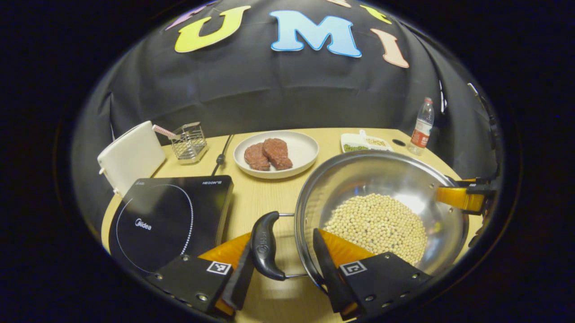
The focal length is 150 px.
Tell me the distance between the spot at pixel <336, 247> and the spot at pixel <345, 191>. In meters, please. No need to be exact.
approximately 0.14 meters

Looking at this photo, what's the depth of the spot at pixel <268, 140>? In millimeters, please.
approximately 379 millimeters

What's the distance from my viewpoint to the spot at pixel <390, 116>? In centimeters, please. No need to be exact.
approximately 54 centimeters

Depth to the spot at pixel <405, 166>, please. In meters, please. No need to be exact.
approximately 0.20 meters

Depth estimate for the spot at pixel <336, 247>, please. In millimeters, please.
approximately 96 millimeters

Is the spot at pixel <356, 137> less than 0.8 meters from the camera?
yes

